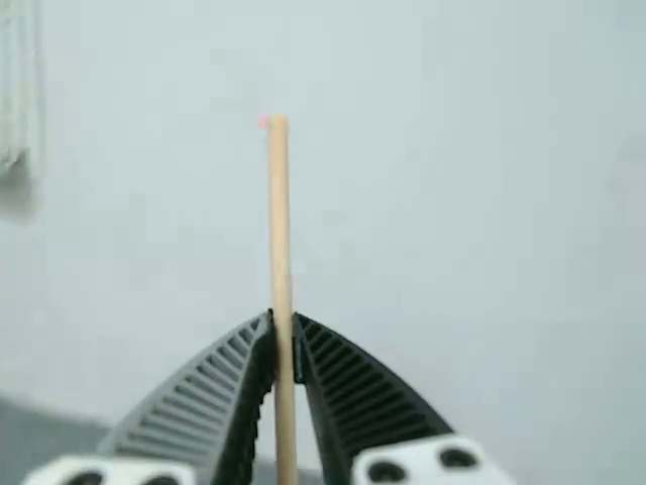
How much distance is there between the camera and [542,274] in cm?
42.4

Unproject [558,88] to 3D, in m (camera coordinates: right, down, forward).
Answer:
(0.191, -0.126, 0.370)

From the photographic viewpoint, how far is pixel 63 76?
1.390 feet

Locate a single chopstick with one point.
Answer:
[278,223]

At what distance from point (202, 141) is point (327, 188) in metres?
0.126

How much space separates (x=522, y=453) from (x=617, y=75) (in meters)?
0.382

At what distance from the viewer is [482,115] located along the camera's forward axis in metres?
0.383

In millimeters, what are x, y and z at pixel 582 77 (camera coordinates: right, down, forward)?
(208, -133, 365)

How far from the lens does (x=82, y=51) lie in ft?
1.359

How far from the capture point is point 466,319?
44.8cm

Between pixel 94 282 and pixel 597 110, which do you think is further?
pixel 94 282

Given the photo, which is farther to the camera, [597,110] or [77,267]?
[77,267]

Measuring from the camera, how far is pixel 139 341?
51.1 centimetres

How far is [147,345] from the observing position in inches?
20.13

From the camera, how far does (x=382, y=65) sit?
0.382 meters

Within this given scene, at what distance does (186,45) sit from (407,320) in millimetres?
328

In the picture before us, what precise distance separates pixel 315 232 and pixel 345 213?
35mm
